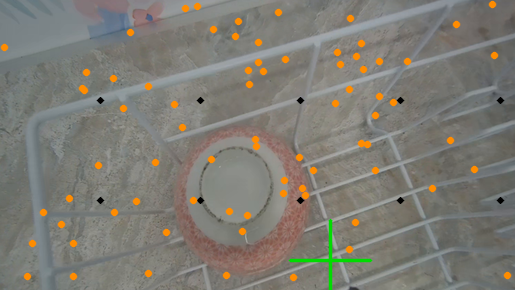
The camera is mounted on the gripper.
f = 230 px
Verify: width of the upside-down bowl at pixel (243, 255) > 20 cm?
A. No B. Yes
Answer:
A.
